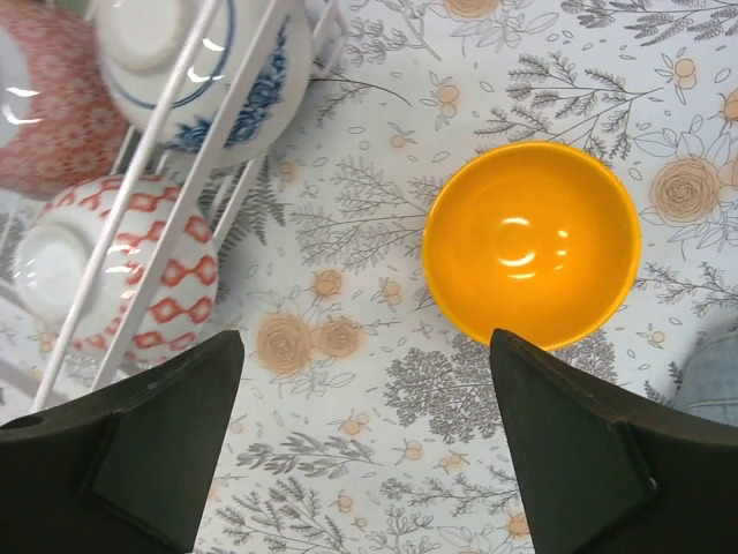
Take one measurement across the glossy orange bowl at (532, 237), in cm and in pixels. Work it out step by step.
Physical size ~ 10.9 cm
Opposite edges: (425, 234), (638, 255)
Size in the image = sqrt((638 - 425)**2 + (255 - 234)**2) = 214 px
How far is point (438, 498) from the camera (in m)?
0.327
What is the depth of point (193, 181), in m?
0.211
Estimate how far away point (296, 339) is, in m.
0.325
